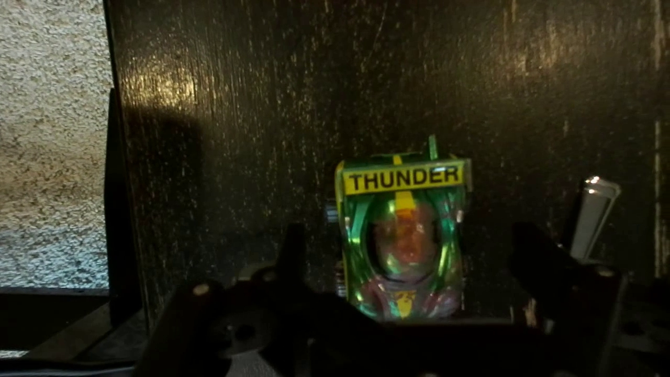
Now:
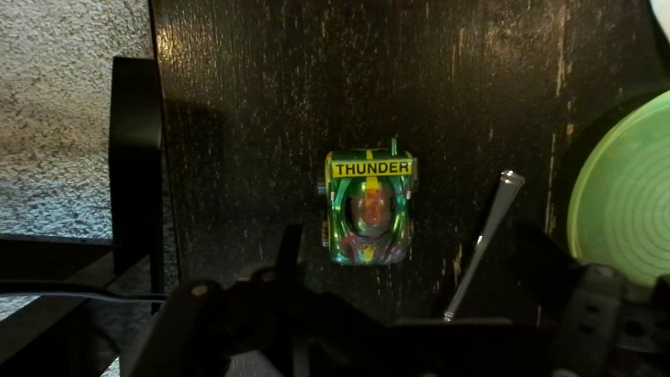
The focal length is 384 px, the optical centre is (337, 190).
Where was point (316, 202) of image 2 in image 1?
[327, 234]
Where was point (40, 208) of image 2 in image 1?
[41, 257]
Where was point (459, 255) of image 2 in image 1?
[532, 302]
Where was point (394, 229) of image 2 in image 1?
[441, 268]
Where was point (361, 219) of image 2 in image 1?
[391, 255]
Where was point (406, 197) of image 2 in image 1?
[456, 219]
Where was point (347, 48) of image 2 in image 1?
[359, 25]
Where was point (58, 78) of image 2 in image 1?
[61, 118]
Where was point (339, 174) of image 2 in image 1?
[355, 189]
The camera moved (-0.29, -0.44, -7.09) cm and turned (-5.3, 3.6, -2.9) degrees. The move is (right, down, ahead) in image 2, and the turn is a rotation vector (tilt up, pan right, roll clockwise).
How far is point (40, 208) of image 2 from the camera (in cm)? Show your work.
Match in image 1: (41, 257)
Lens distortion: small
Without the rotation = (41, 257) rotated by (5.3, -3.6, 2.9) degrees = (2, 207)
Parallax in x = 2 - 40 = -38 px
Pixels from centre = 2 - 337 = -335 px
Depth = (focal length * move right - pixels from centre * move ahead) / parallax = (384 * (-0.29) - (-335) * (-7.09)) / (-38) = (-111.36 - 2375.15) / (-38) = -2486.51 / (-38) = 65.4 cm
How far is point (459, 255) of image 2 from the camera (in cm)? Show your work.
Match in image 1: (532, 302)
Lens distortion: small
Without the rotation = (532, 302) rotated by (5.3, -3.6, 2.9) degrees = (494, 270)
Parallax in x = 494 - 459 = 35 px
Pixels from centre = 494 - 337 = 157 px
Depth = (focal length * move right - pixels from centre * move ahead) / parallax = (384 * (-0.29) - 157 * (-7.09)) / 35 = (-111.36 - (-1113.13)) / 35 = 1001.77 / 35 = 28.6 cm
